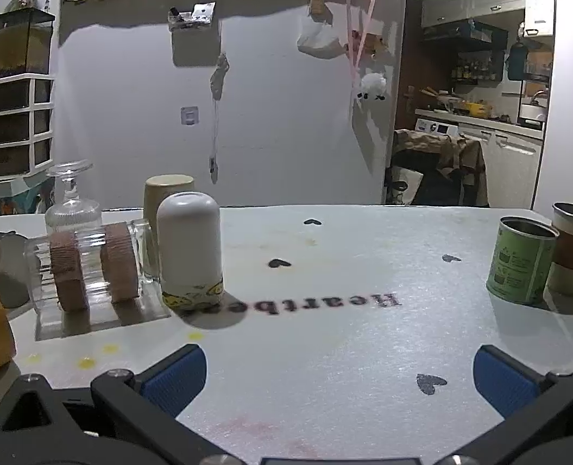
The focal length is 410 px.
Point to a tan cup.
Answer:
(165, 190)

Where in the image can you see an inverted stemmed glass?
(69, 194)

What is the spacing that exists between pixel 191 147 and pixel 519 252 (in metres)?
1.060

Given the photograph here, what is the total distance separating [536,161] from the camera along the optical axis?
73.27 inches

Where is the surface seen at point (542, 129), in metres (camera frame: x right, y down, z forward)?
(1.341, -0.572, 1.800)

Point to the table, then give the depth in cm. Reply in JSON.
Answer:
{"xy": [340, 335], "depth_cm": 34.3}

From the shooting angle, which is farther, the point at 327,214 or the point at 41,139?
the point at 41,139

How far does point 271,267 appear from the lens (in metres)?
0.476

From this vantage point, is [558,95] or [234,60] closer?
[234,60]

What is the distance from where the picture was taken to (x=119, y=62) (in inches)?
43.83

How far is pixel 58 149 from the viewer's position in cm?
116.7

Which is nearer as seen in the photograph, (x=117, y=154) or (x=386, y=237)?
(x=386, y=237)

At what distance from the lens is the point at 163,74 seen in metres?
1.151

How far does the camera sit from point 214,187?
1.289 metres

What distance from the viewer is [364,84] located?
1.221 meters

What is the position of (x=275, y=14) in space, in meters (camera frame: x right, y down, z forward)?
(-0.052, -0.676, 1.132)

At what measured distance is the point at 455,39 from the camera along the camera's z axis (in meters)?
2.776

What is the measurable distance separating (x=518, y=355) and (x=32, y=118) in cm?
121.5

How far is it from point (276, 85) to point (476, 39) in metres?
2.234

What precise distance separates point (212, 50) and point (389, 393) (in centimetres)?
115.0
